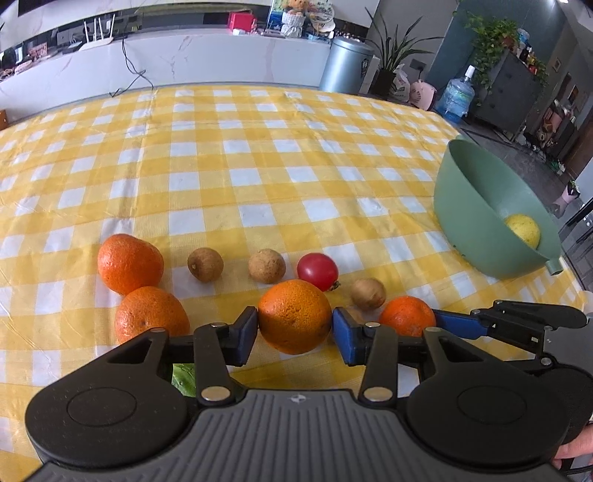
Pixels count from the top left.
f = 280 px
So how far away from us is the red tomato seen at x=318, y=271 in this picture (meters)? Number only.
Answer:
0.200
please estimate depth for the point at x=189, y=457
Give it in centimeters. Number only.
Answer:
3.8
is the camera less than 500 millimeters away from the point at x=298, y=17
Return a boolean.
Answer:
False
